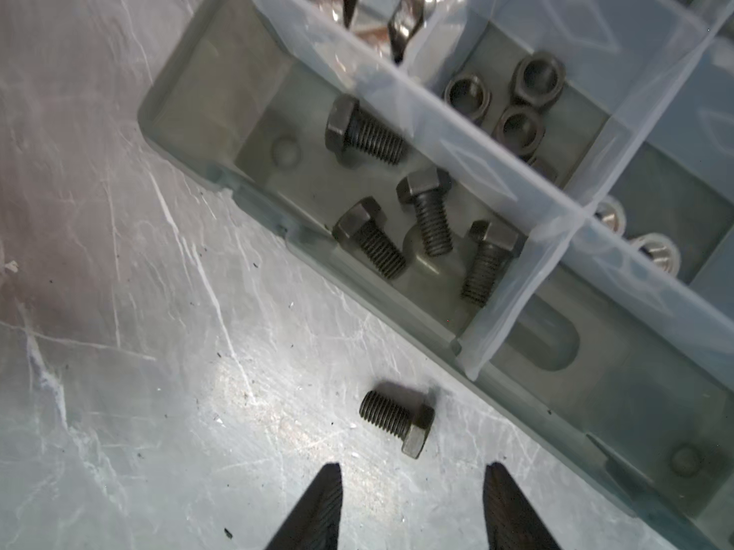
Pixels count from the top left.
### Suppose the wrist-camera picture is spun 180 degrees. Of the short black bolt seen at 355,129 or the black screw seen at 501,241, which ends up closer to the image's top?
the black screw

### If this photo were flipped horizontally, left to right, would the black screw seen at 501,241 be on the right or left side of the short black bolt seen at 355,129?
left

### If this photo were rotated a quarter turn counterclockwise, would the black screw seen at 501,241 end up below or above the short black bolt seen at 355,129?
above

